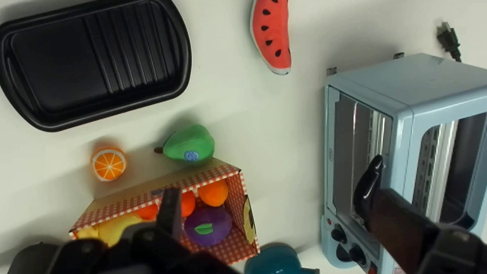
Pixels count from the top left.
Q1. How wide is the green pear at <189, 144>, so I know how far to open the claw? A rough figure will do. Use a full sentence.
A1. The estimated width of the green pear at <189, 144> is 55 millimeters.

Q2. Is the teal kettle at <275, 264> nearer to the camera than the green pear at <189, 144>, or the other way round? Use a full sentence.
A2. Of the green pear at <189, 144> and the teal kettle at <275, 264>, the camera is closer to the green pear.

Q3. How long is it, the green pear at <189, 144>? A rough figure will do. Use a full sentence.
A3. The length of the green pear at <189, 144> is about 83 millimeters.

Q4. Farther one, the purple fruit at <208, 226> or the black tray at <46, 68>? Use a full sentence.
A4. Between the purple fruit at <208, 226> and the black tray at <46, 68>, the greater distance from the camera belongs to the purple fruit.

